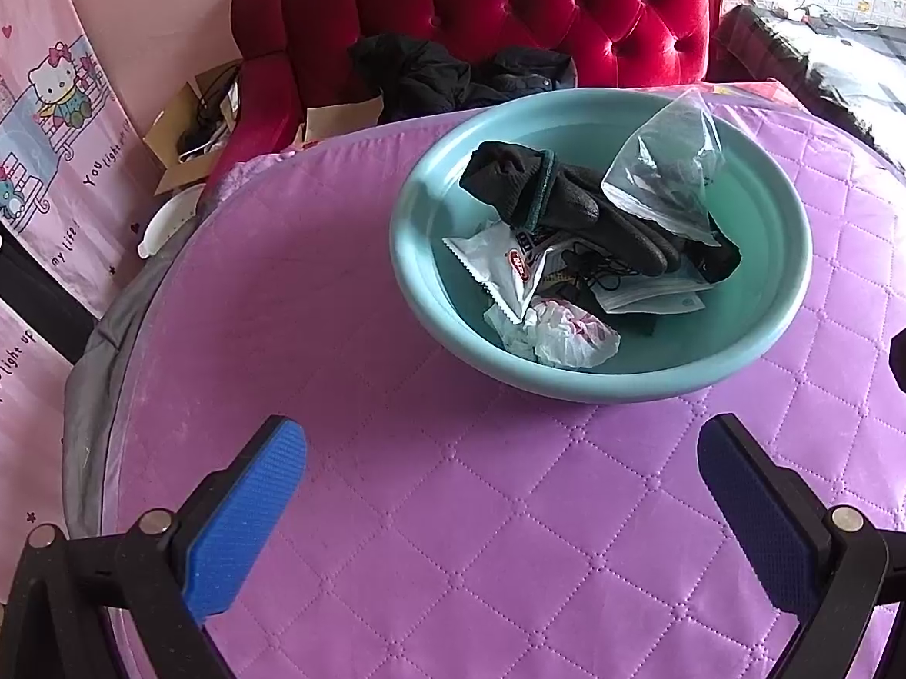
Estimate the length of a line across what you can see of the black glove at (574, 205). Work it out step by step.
Actual span ≈ 14.6 cm
Endpoints: (467, 166), (674, 241)
Span in pixels = √((674 - 467)² + (241 - 166)²) = 220 px
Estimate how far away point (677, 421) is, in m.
0.286
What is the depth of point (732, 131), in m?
0.314
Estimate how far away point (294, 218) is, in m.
0.439
